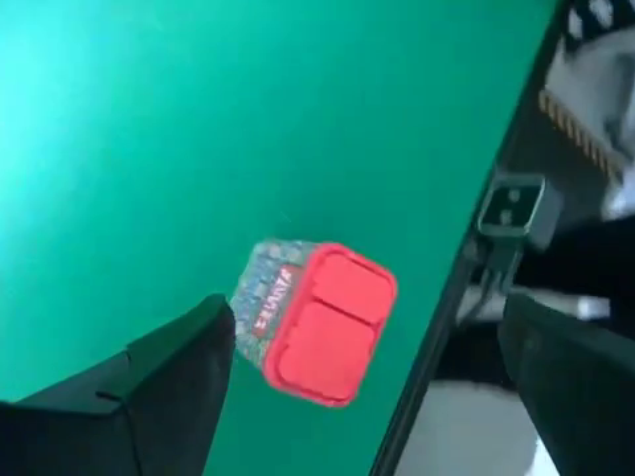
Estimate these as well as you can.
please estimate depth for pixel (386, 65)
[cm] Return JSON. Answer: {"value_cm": 28.8}
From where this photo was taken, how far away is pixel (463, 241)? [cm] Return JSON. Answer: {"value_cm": 32.7}
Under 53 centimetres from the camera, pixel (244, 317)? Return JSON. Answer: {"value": true}
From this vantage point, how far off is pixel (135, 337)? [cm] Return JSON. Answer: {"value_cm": 22.9}
